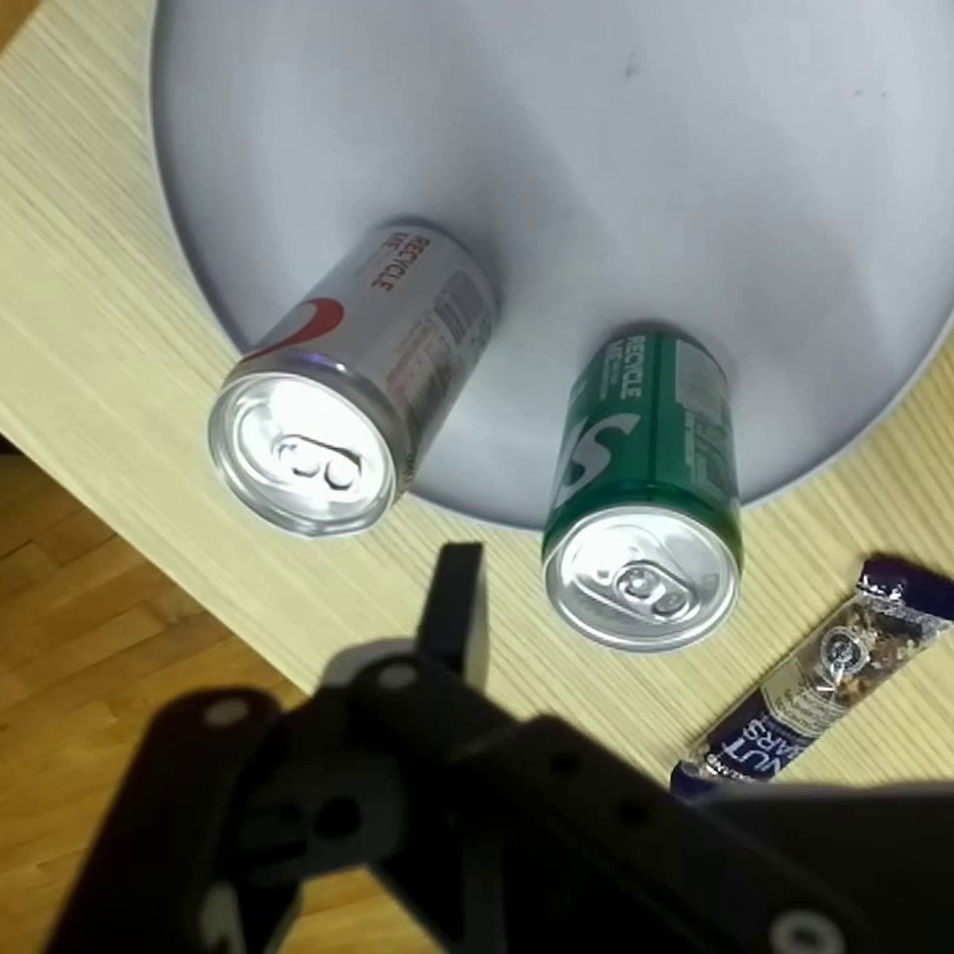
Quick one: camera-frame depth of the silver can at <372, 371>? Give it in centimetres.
Maybe 25.4 cm.

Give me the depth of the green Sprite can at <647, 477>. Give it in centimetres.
25.9 cm.

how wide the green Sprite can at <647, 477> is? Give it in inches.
Around 2.0 in across.

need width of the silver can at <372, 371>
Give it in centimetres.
Best guess: 5.3 cm.

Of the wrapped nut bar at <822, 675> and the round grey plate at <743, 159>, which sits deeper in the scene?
Farther: the wrapped nut bar

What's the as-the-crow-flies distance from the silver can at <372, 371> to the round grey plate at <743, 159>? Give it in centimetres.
It's about 13.5 cm.

